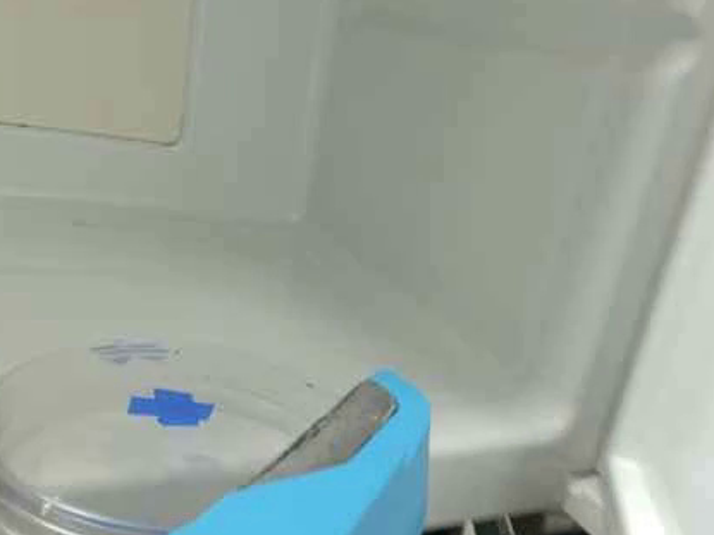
What's the length of the vector from point (308, 14) to point (666, 88)? [inches] -> 10.6 in.
Depth reading at point (188, 23)? [inches] -> 17.3 in.
Of the two, point (401, 109) and point (666, 88), which one is farther back? -> Point (401, 109).
Where along the depth axis is point (250, 241), counting from the camera? [inches] -> 17.3 in.
Of point (436, 90) and point (231, 30), which one is farther from the camera? -> Point (231, 30).
How far back from the lens is point (308, 14)? [inches] -> 18.1 in.
